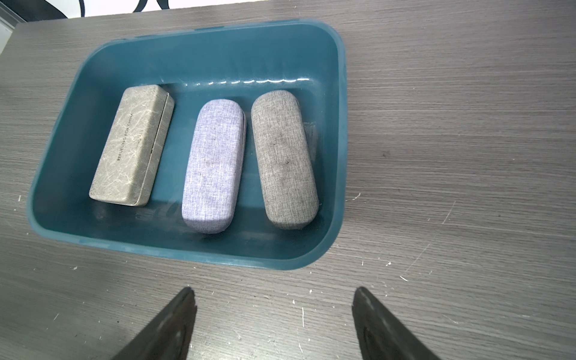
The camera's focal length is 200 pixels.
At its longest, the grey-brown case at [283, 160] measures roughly 151 mm.
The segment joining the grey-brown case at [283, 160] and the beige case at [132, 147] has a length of 192 mm.
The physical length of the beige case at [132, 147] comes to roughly 153 mm.
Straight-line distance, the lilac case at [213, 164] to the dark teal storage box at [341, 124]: 143 mm.
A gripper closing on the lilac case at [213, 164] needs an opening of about 61 mm.
